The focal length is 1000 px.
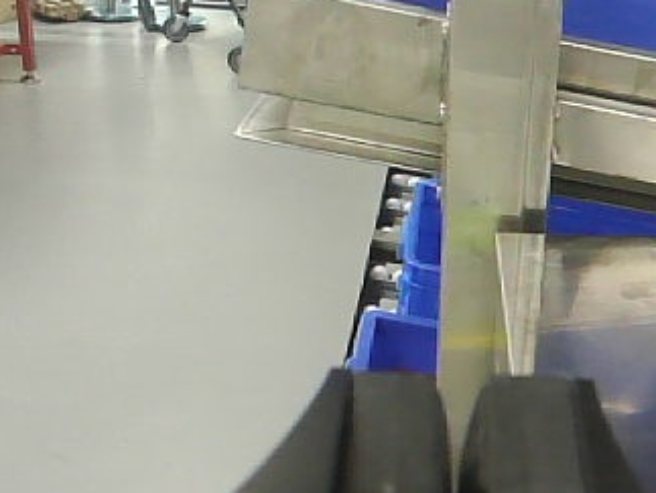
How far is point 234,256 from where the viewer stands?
2322 mm

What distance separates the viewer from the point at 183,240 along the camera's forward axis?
2.41m

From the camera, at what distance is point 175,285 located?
2.17 m

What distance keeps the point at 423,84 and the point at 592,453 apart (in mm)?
516

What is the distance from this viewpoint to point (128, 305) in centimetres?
208.9

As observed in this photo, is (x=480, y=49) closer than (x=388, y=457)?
No

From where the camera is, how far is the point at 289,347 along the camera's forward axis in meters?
1.92

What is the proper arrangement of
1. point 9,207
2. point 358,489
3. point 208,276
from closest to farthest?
point 358,489 < point 208,276 < point 9,207

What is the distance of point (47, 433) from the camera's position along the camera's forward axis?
5.419 ft

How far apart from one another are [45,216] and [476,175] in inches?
83.82

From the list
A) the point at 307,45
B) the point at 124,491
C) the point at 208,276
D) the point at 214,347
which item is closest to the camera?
the point at 307,45

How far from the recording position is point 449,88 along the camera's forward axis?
21.95 inches

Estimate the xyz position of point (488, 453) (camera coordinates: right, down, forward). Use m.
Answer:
(0.016, 0.020, 0.097)

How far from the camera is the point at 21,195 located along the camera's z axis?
2.70 meters

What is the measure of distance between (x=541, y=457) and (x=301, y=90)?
53.3cm

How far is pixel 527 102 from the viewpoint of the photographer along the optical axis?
0.55m

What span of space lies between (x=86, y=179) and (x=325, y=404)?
278.8cm

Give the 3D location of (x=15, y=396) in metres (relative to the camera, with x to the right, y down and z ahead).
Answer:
(-0.519, 0.251, 1.761)

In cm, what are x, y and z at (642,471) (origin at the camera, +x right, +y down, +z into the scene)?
(10.6, 7.6, 33.3)

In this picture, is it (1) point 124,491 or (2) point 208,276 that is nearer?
(1) point 124,491

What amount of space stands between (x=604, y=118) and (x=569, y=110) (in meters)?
0.02

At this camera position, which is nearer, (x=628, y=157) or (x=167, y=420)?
(x=628, y=157)

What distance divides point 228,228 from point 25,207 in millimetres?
523
